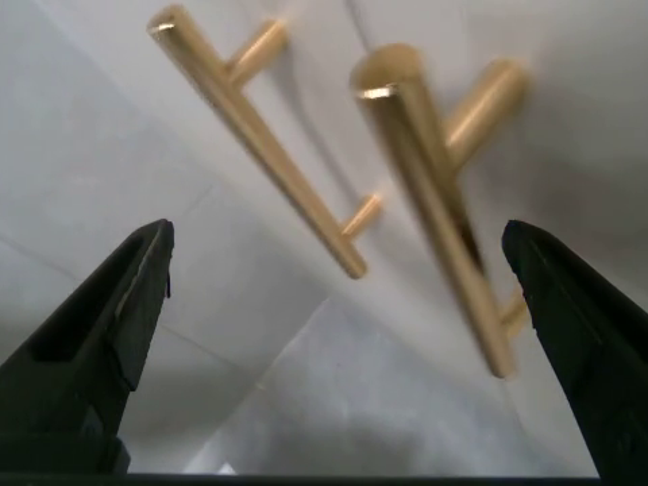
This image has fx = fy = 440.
- the spot at 438,442 camera range: 684 mm.
- the spot at 463,435 z distance from camera: 671 mm.
- distance from camera to the spot at 159,420: 751 mm.
- the spot at 308,405 depth value: 811 mm.
- nearest pick (the spot at 169,209, the spot at 369,357): The spot at 169,209.
